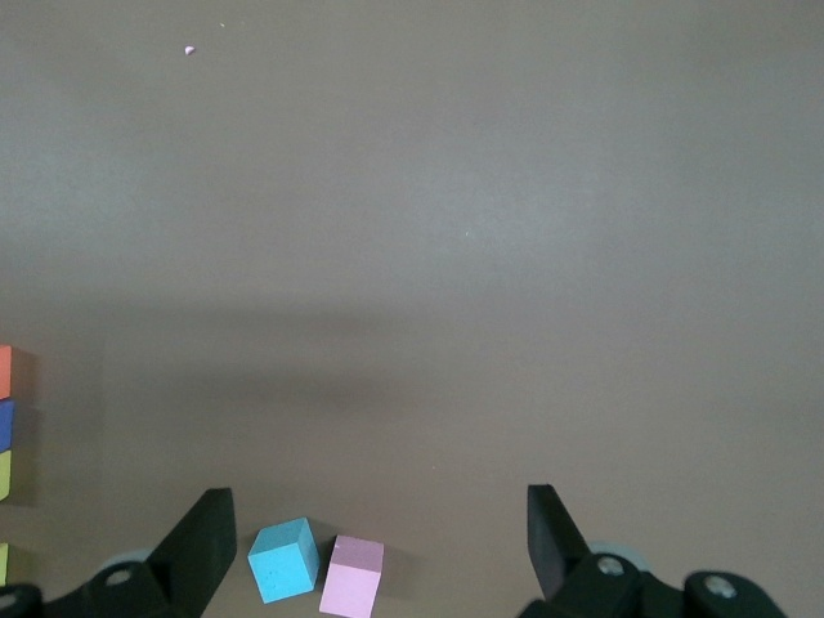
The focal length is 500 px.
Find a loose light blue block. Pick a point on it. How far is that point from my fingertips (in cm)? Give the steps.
Where the fingertips would meet: at (382, 492), depth ≈ 16.4 cm
Loose light blue block: at (282, 559), depth ≈ 55.3 cm
Forward = object depth - fingertip depth = 55.3 - 16.4 = 38.9 cm
Right of the fingertips ≈ -13.7 cm
Down from the fingertips ≈ 21.8 cm
Distance = √(forward² + right² + down²) = √(38.9² + (-13.7)² + 21.8²) = 46.6 cm
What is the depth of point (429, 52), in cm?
54.9
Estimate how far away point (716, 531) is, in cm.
61.4
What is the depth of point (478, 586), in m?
0.622
